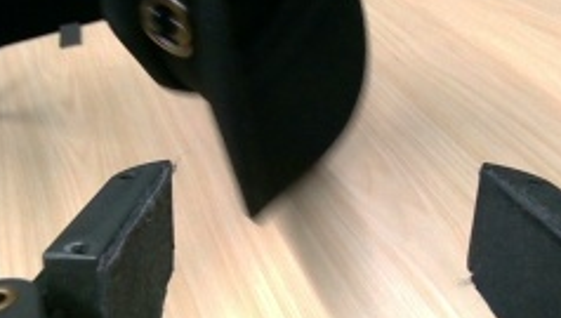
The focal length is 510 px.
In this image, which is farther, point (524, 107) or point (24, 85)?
point (24, 85)

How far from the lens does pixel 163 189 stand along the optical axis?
0.091 meters

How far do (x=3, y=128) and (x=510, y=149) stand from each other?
15.34 inches

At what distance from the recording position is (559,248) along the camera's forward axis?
0.076 metres

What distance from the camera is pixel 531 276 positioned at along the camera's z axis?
84 millimetres

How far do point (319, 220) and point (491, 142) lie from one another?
14.0 cm

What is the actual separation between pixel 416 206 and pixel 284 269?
0.095m

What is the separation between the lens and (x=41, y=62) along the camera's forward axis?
0.481 meters

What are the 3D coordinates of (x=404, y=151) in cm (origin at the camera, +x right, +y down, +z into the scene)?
(8.7, -0.5, 36.2)

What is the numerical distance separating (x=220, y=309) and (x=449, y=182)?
0.169 m

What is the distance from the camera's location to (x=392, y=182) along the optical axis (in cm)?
34.2

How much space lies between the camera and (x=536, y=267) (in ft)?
0.270

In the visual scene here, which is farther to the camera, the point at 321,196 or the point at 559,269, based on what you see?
the point at 321,196

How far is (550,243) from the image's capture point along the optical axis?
7.8cm

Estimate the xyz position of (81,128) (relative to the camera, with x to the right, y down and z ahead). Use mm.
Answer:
(-159, -24, 404)

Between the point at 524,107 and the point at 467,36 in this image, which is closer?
the point at 524,107

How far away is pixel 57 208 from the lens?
34.3 centimetres
